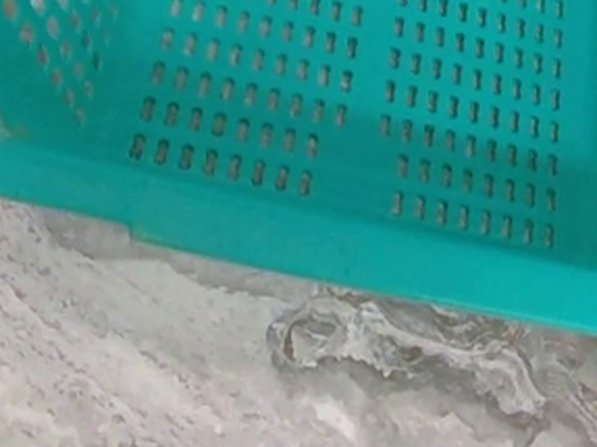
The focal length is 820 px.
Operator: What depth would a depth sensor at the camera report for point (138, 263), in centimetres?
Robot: 29.2
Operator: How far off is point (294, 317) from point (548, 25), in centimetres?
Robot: 16.9
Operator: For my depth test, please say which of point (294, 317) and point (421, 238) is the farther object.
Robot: point (294, 317)
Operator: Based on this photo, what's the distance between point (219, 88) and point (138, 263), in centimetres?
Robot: 7.2
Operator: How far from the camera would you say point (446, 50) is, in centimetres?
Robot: 33.1
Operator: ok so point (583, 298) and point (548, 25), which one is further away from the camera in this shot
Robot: point (548, 25)
